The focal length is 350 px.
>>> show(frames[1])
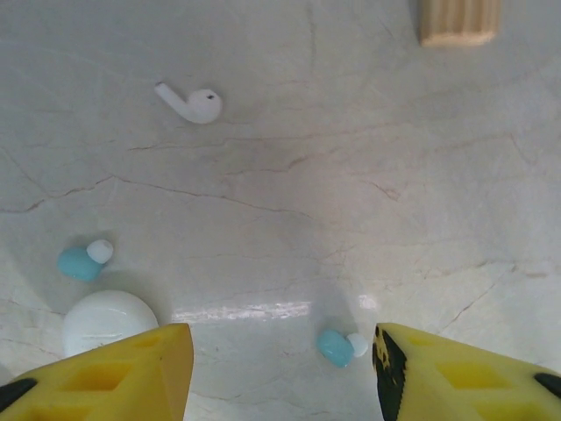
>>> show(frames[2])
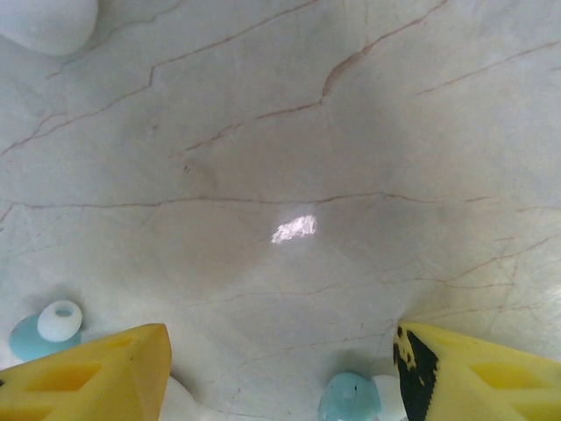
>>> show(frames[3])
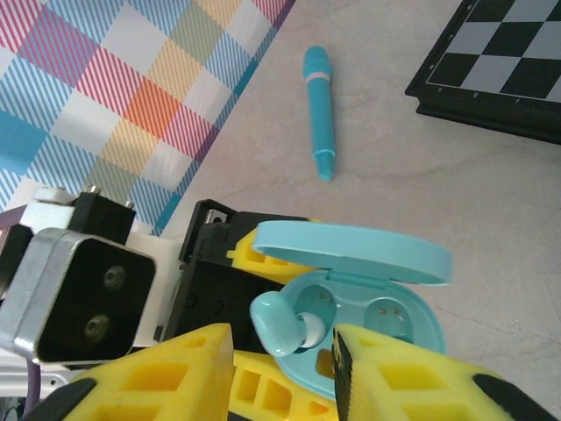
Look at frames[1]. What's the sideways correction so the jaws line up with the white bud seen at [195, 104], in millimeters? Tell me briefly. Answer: It comes to 41 mm left.
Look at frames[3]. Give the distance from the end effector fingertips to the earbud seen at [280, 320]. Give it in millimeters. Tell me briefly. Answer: 15 mm in a straight line.
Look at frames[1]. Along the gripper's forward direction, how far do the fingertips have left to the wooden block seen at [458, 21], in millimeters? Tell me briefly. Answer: Around 102 mm to go.
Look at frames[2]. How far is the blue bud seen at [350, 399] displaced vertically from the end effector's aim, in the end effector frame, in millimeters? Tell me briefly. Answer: Should be 17 mm down.
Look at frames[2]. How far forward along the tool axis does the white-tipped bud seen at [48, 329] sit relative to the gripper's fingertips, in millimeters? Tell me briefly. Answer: 10 mm from the fingertips.
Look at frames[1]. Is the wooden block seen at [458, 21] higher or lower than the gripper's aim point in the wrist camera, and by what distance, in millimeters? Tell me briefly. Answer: Looks like 81 mm up.
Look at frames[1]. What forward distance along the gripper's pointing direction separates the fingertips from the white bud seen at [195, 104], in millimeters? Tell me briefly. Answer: Around 102 mm to go.
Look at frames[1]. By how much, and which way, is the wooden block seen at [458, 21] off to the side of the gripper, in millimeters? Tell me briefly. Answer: 77 mm right, approximately.
